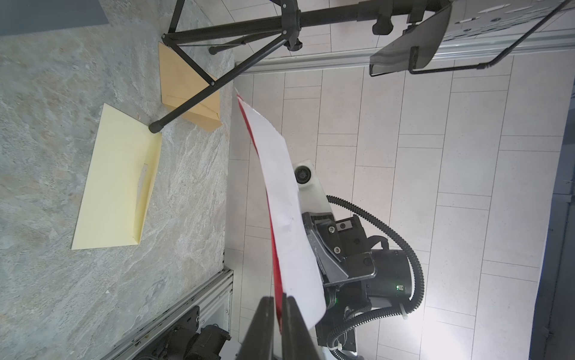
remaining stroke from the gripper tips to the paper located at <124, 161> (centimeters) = 28.2
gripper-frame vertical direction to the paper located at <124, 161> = down
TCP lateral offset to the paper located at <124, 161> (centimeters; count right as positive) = -27.8
